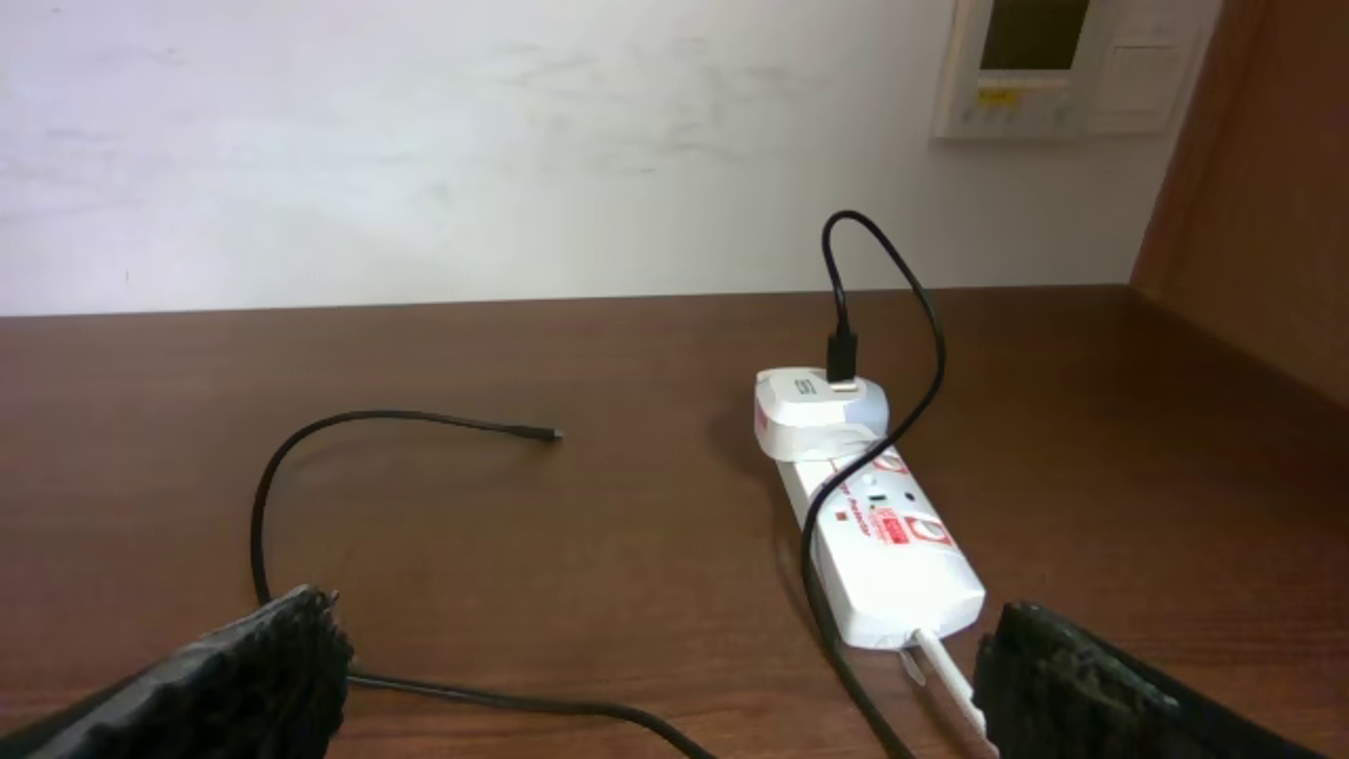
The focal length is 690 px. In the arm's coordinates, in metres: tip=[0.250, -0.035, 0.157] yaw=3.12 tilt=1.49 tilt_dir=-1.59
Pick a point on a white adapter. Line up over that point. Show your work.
White adapter: pixel (820, 407)
Spot straight below the gripper: below the image
Offset right in the image: about 0.080 m
Offset up in the image: about 0.245 m
Image right, in the arm's axes = (cos(yaw), sin(yaw)) = (cos(3.12), sin(3.12)) = (-1.000, 0.022)
Image up, in the arm's axes = (-sin(yaw), cos(yaw)) = (-0.022, -1.000)
Move = offset right * image right + offset up * image up = 0.080 * (-1.000, 0.022) + 0.245 * (-0.022, -1.000) = (-0.085, -0.243) m
Target = tip + move = (0.250, -0.035) + (-0.085, -0.243) = (0.165, -0.278) m
Length of the move = sqrt((-0.085)^2 + (-0.243)^2) = 0.257 m
Lined up before moving (within 0.02 m)? 0.257 >= 0.02, so no
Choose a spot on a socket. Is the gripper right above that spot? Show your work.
Socket: pixel (896, 536)
Spot straight below the gripper: below the image
Offset right in the image: about 0.106 m
Offset up in the image: about 0.177 m
Image right, in the arm's axes = (cos(yaw), sin(yaw)) = (cos(3.12), sin(3.12)) = (-1.000, 0.022)
Image up, in the arm's axes = (-sin(yaw), cos(yaw)) = (-0.022, -1.000)
Move = offset right * image right + offset up * image up = 0.106 * (-1.000, 0.022) + 0.177 * (-0.022, -1.000) = (-0.110, -0.175) m
Target = tip + move = (0.250, -0.035) + (-0.110, -0.175) = (0.140, -0.210) m
Length of the move = sqrt((-0.110)^2 + (-0.175)^2) = 0.207 m
Lined up (within 0.02 m)? 0.207 >= 0.02, so no
